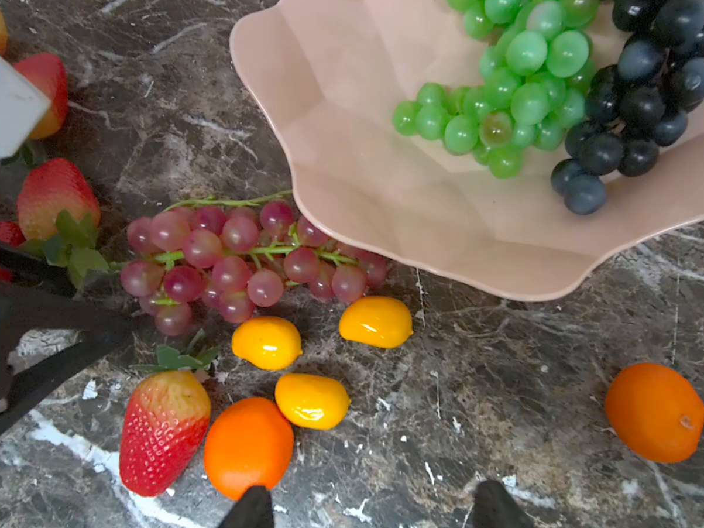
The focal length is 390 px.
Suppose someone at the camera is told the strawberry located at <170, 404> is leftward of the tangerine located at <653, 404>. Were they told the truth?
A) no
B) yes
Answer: B
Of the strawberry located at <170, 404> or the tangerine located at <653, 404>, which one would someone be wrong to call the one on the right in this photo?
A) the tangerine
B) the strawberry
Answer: B
